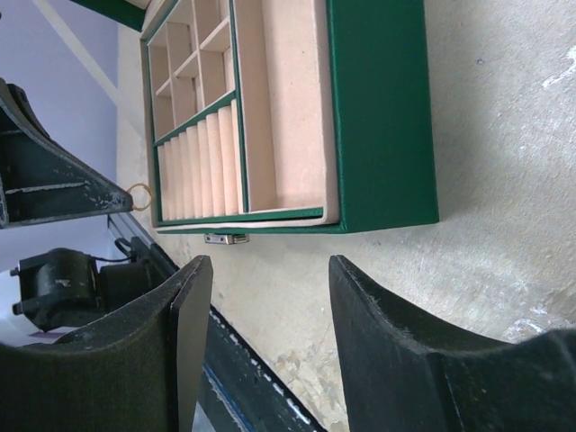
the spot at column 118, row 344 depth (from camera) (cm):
6.5
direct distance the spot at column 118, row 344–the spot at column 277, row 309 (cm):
23.3
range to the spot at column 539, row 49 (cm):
14.3
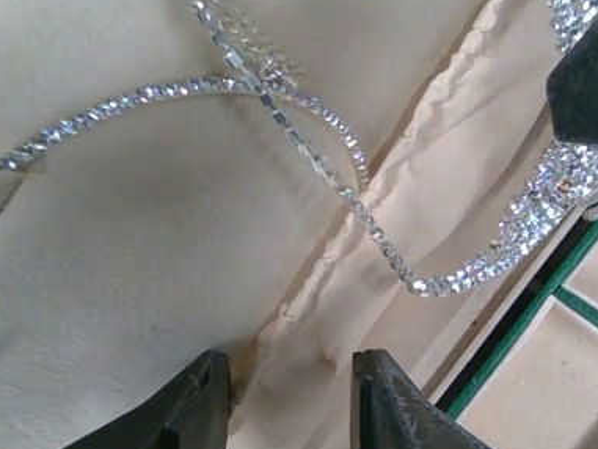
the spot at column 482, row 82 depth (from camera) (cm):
14.1
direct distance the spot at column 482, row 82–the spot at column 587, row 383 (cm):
9.3
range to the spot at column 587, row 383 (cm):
18.0
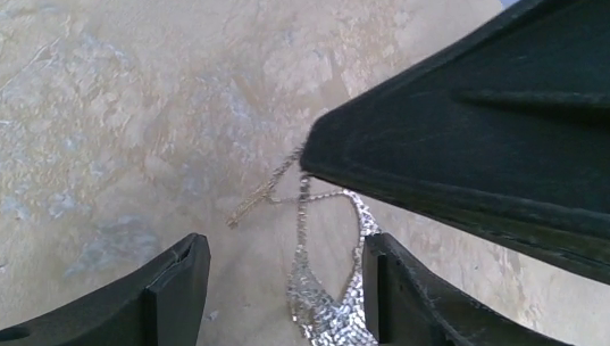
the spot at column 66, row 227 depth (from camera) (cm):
16.7
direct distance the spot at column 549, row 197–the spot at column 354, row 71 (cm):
19.4
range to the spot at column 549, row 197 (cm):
8.2
